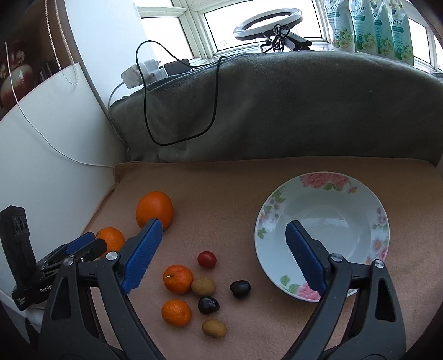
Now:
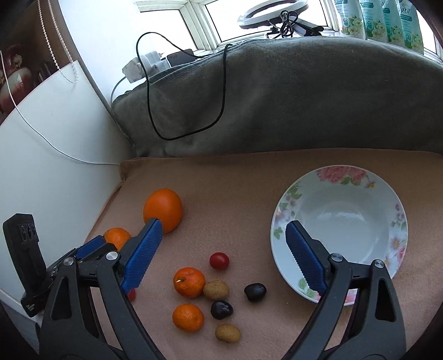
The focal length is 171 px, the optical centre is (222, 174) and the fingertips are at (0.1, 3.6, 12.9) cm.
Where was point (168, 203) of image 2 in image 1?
[160, 205]
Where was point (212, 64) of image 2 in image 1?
[206, 75]
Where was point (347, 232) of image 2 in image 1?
[329, 234]
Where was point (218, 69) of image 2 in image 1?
[211, 80]
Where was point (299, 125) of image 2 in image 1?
[285, 134]
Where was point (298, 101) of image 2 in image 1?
[284, 111]
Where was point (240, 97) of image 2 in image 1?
[230, 107]
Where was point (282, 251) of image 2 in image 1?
[265, 250]
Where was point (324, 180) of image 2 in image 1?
[308, 186]
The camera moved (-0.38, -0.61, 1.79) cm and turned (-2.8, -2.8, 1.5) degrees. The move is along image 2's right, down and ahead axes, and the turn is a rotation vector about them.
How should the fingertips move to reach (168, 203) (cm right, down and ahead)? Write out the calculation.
Same point in image 1: (160, 205)
Lens distortion: small
Corrected for the turn = (160, 205) rotated by (2.8, 2.8, -1.5) degrees = (170, 197)
Shift in y = 197 - 203 = -6 px, too small to triangulate
Depth ≈ 25.4 cm
Right of the camera ≈ -8.3 cm
Down from the camera ≈ 4.5 cm
Offset = (right, down, depth) - fingertips = (-8.3, 4.5, 25.4) - (0.1, 3.6, 12.9) = (-8.4, 0.9, 12.5) cm
Would the fingertips close on that exact spot? no
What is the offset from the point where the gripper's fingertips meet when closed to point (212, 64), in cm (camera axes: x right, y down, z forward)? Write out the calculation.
Same point in image 1: (206, 75)
Lens distortion: too large to triangulate
Depth ≈ 21.3 cm
Right of the camera ≈ -1.4 cm
Down from the camera ≈ -16.1 cm
Offset = (right, down, depth) - fingertips = (-1.4, -16.1, 21.3) - (0.1, 3.6, 12.9) = (-1.5, -19.7, 8.4) cm
Would the fingertips close on that exact spot? no
